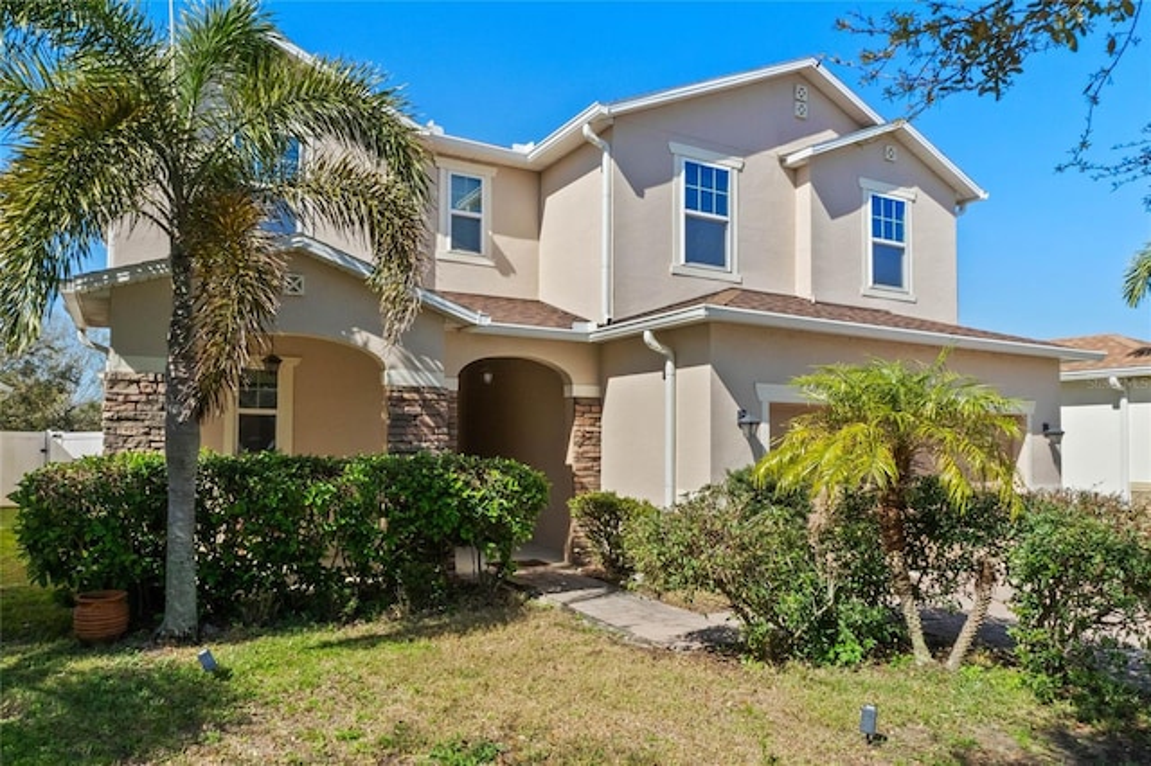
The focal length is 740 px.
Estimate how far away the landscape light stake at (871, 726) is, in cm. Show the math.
Opposite edges: (865, 704), (872, 743)
Physical size ≈ 28.5 cm
Size in pixels = √((872 - 865)² + (743 - 704)²) = 40 px
Depth = focal length · physical size / size in pixels = 740 · 28.5 / 40 = 527.2 cm
